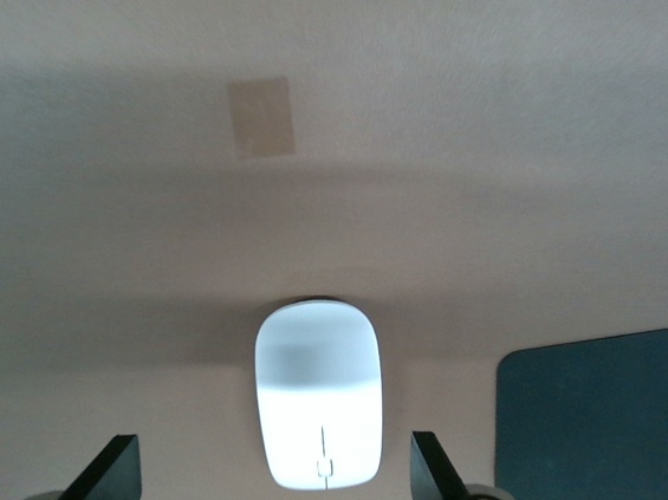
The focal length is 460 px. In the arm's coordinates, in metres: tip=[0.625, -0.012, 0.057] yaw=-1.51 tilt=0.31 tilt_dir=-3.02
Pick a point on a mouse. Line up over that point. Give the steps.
Mouse: at (317, 345)
Spot straight below the gripper: (281, 362)
Offset right in the picture ≈ 0.017 m
Offset up in the picture ≈ 0.007 m
Picture right, in the arm's axes = (cos(yaw), sin(yaw)) = (cos(-1.51), sin(-1.51)) = (0.061, -0.998)
Picture up, in the arm's axes = (-sin(yaw), cos(yaw)) = (0.998, 0.061)
Move = offset right · picture right + offset up · picture up = 0.017 · (0.061, -0.998) + 0.007 · (0.998, 0.061) = (0.008, -0.017) m
Goal = tip + move = (0.625, -0.012) + (0.008, -0.017) = (0.633, -0.029) m
Length of the move = √(0.008² + (-0.017)²) = 0.019 m
Lined up before moving (within 0.02 m)? 0.019 < 0.02, so yes
